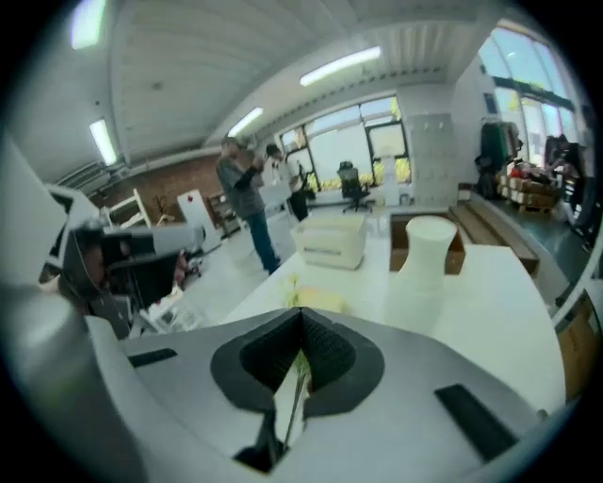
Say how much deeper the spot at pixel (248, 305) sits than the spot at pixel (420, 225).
0.22 m
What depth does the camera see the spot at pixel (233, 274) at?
2.02 m
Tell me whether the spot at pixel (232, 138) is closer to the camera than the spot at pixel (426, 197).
yes
